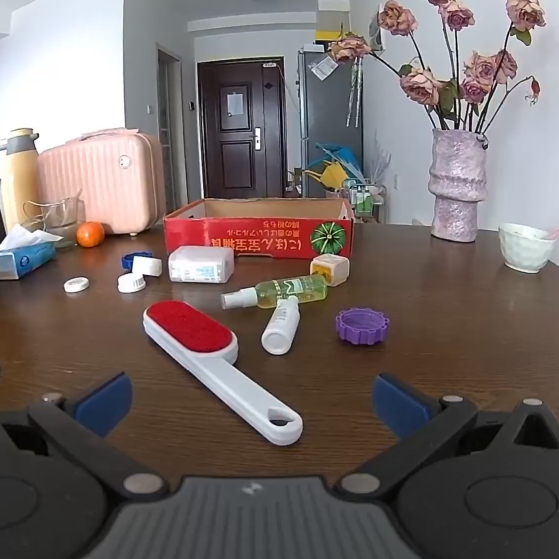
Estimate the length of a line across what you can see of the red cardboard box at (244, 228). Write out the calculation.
Real span ≈ 31.6 cm
Endpoints: (164, 228), (352, 228)
Apparent span = 352 - 164 = 188 px
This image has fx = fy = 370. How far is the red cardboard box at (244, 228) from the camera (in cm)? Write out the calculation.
Depth = focal length · real span / apparent span = 370 · 31.6 / 188 = 62.2 cm
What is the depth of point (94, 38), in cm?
238.7
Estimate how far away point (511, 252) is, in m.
0.526
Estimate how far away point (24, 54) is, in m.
2.451
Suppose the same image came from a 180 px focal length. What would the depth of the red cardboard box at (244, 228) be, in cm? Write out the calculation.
Depth = focal length · real span / apparent span = 180 · 31.6 / 188 = 30.3 cm
